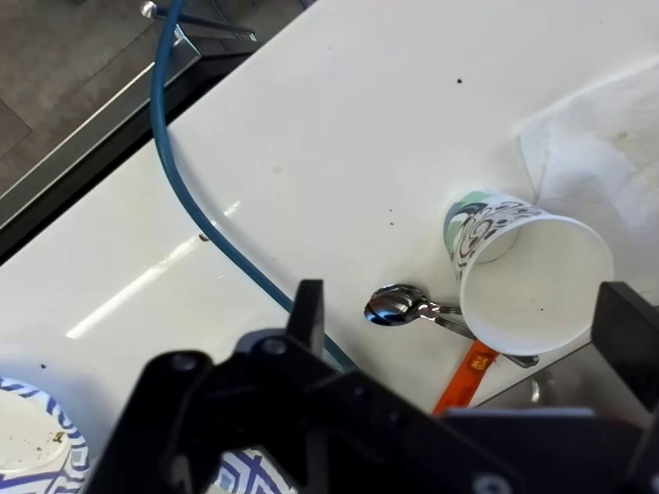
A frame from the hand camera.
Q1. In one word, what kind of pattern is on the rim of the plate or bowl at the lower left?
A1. Geometric

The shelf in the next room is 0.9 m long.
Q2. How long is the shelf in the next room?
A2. The shelf in the next room is 0.9 m long.

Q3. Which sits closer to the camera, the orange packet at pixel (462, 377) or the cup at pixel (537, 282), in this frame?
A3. The cup.

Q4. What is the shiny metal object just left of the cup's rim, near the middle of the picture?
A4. A metal spoon

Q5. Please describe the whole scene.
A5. A white surface holds a patterned paper cup lying on its side, shiny metal cutlery, an orange item and a white napkin, with blue-and-white patterned dishes at the lower left. A blue cable runs across the surface, and a few dark crumbs are scattered around. Black gripper parts fill much of the bottom edge, and a dark floor shows at the upper left.

